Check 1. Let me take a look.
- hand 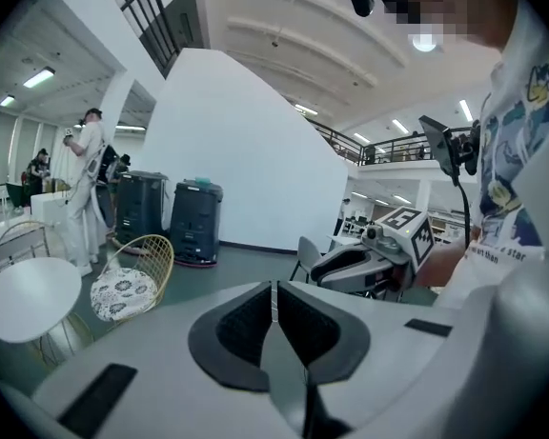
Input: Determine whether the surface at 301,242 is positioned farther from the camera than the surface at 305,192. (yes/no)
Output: no
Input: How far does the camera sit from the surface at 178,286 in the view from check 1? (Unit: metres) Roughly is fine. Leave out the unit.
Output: 1.3
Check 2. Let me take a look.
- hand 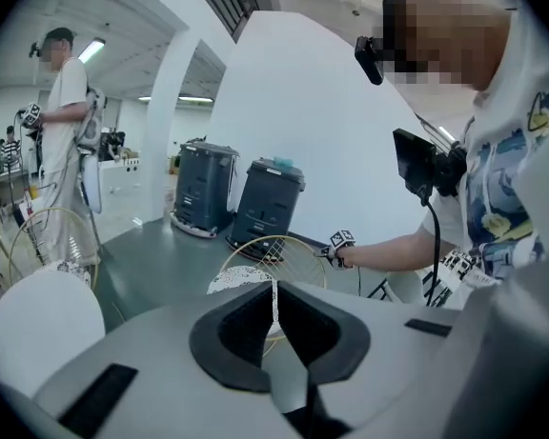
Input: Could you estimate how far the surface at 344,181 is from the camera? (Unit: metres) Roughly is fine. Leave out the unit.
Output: 1.9
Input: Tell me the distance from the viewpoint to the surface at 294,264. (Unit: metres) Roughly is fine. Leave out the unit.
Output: 1.8
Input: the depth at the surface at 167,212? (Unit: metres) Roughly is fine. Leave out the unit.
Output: 1.8
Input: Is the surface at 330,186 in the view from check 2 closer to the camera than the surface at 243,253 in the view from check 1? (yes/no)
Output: yes
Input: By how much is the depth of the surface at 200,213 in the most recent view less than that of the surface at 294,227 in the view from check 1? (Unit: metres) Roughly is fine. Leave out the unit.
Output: 1.3
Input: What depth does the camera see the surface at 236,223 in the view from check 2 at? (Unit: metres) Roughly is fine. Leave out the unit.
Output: 1.6
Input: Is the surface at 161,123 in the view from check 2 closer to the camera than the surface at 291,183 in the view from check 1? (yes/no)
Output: yes
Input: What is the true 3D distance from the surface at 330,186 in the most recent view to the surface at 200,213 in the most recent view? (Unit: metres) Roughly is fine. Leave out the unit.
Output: 1.8
